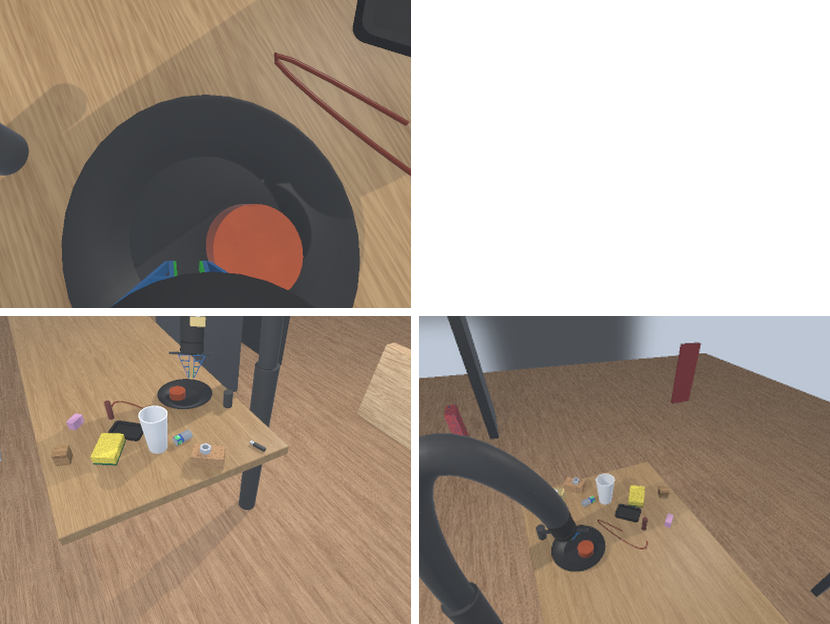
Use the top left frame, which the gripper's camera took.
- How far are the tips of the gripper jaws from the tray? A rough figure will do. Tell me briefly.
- The tray lies roughly 25 cm from the fingertips.
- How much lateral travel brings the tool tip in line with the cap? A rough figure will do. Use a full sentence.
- Measured left/right from the fingertips, the cap sits 4 cm right.
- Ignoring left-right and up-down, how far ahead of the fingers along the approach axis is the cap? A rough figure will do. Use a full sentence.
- The remaining forward travel before the fingers are even with the cap is 4 cm.
